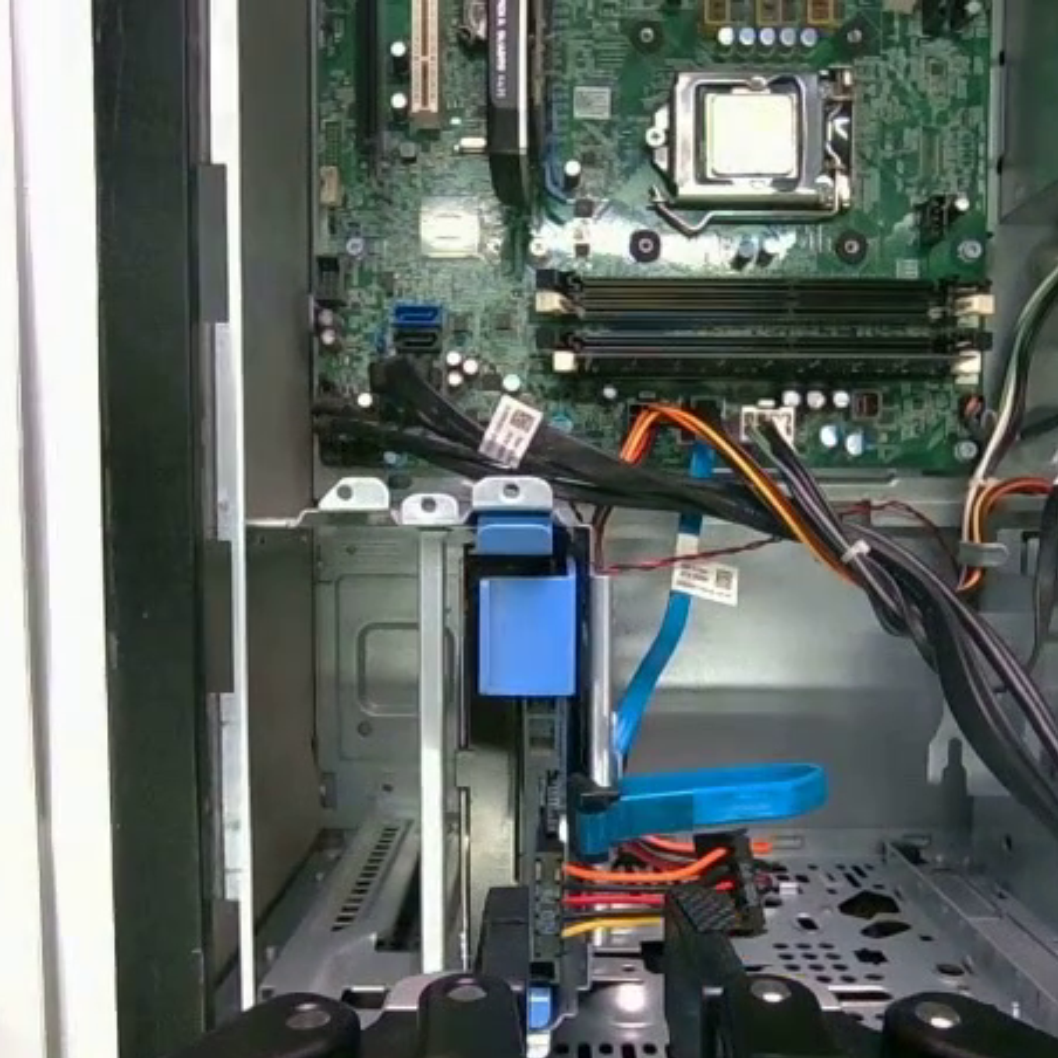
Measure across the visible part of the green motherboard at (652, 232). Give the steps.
Actual size: about 24.6 cm
Edges: (318, 230), (989, 236)
Apparent size = sqrt((989 - 318)^2 + (236 - 230)^2) = 671 px
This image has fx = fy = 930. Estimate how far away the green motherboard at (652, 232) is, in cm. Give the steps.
Depth = focal length * actual size / apparent size = 930 * 24.6 / 671 = 34.1 cm
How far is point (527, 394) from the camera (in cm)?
33.8
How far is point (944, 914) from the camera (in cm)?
29.9
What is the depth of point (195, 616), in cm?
18.7
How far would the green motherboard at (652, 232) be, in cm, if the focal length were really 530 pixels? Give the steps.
Depth = focal length * actual size / apparent size = 530 * 24.6 / 671 = 19.4 cm
